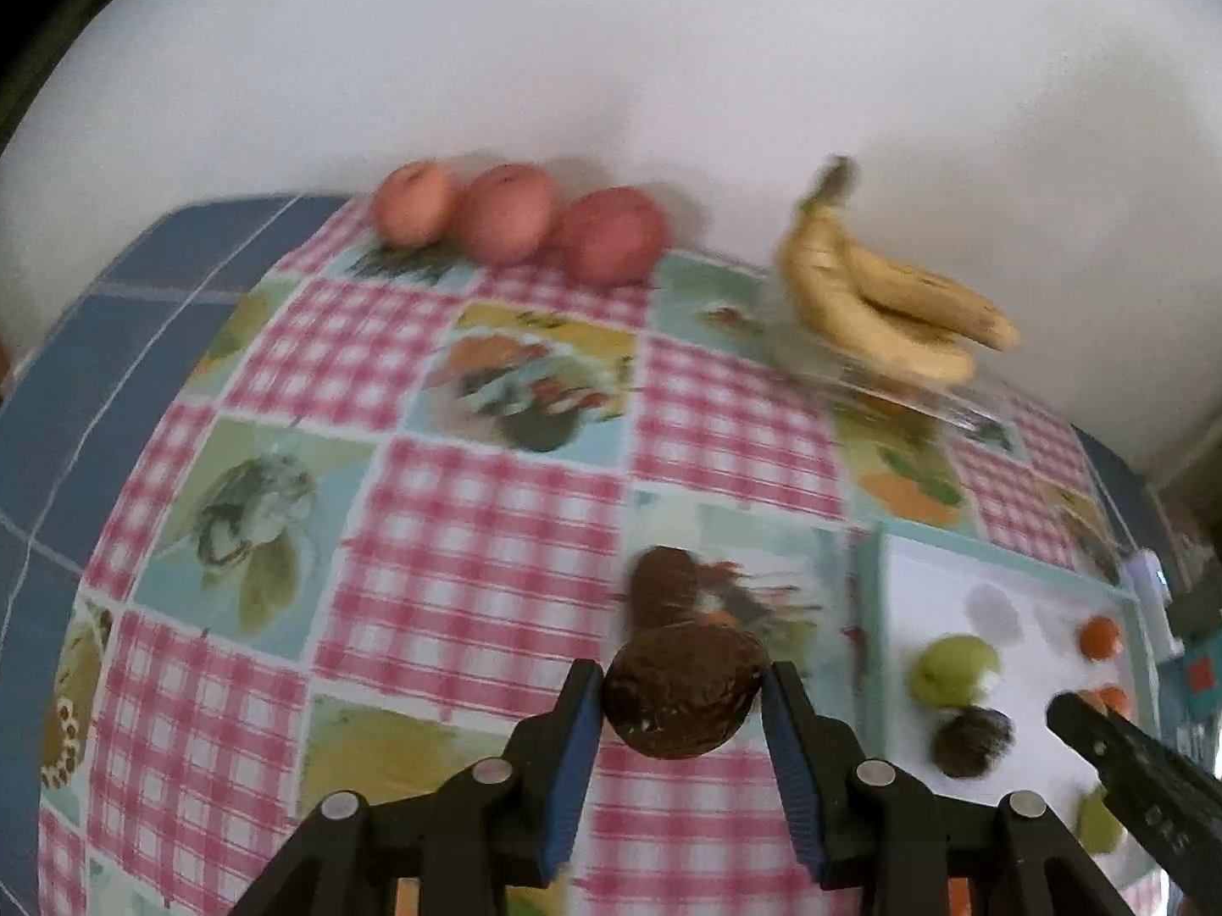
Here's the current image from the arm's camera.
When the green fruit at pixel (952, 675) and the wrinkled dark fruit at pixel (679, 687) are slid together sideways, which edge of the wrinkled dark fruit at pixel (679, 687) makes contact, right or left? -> right
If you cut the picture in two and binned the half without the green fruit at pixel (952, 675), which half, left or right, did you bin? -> left
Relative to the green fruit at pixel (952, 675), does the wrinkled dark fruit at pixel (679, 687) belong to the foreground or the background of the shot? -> the foreground
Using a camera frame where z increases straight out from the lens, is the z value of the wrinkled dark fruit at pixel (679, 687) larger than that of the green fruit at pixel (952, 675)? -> no
